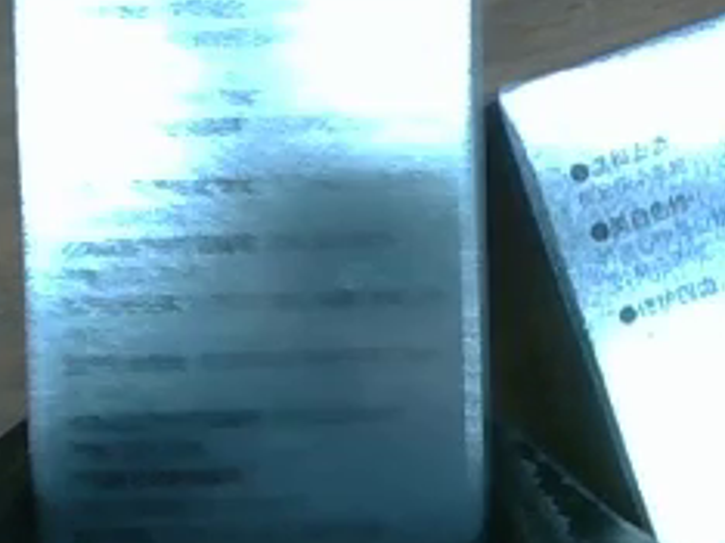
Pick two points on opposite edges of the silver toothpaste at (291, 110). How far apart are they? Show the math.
Actual size ≈ 4.4 cm
Edges: (21, 118), (476, 106)
Apparent size = √((476 − 21)² + (118 − 106)²) = 455 px
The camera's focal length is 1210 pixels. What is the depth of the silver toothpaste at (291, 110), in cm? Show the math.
Depth = focal length × actual size ÷ apparent size = 1210 × 4.4 ÷ 455 = 11.7 cm
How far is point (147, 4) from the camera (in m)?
0.115
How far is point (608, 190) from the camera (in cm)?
11.5
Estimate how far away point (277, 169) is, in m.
0.116
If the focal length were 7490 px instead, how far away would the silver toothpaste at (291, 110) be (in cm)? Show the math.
Depth = focal length × actual size ÷ apparent size = 7490 × 4.4 ÷ 455 = 72.4 cm
